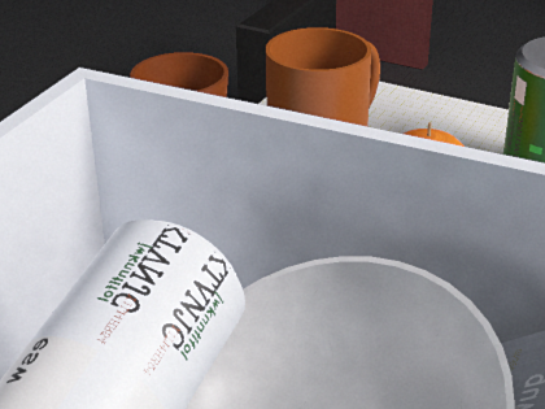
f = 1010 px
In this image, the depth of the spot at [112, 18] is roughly 263.6 cm.
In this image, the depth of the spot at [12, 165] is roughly 51.3 cm.
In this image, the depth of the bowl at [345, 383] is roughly 46.2 cm.
